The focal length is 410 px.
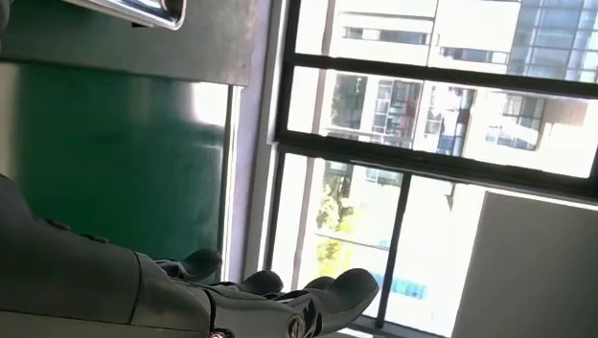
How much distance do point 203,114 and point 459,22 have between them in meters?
1.565

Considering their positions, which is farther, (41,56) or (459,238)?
(459,238)

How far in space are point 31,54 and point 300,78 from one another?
177.5 cm

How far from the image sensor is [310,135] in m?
2.057

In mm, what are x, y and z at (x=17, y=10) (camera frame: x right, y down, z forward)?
(-213, -121, 294)

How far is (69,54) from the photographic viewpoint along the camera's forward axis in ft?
1.133

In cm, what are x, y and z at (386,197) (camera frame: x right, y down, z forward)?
(41.9, 13.9, 202.9)

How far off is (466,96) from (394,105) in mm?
307

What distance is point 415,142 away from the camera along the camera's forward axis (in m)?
1.950

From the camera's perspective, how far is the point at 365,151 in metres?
2.007

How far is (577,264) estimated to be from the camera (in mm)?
1811

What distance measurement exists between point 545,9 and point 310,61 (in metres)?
0.999

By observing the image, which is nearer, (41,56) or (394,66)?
(41,56)

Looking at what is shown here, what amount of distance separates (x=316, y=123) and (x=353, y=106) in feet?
0.637

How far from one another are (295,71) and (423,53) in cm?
59.2

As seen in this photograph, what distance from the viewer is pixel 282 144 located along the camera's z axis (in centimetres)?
207.8

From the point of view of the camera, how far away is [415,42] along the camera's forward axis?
1.893 meters

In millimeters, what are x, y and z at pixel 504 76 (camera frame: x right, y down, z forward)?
(876, -398, 1826)

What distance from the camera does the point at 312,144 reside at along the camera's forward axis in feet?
6.719

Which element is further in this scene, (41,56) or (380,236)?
(380,236)

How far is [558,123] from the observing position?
180.7 cm
